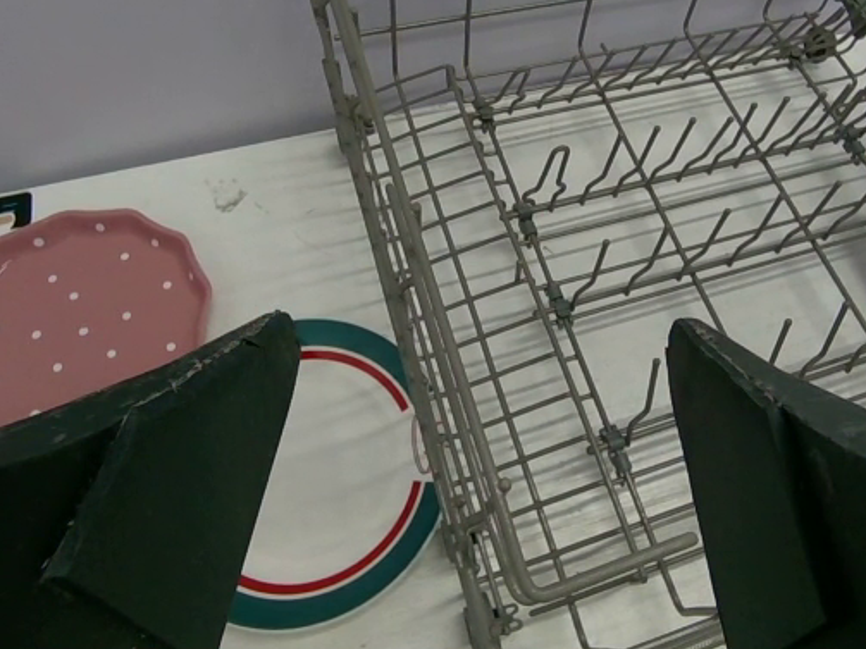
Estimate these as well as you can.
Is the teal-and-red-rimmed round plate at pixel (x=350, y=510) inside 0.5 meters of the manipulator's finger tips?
yes
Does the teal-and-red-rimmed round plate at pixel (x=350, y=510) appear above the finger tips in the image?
no
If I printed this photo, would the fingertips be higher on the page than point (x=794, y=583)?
yes
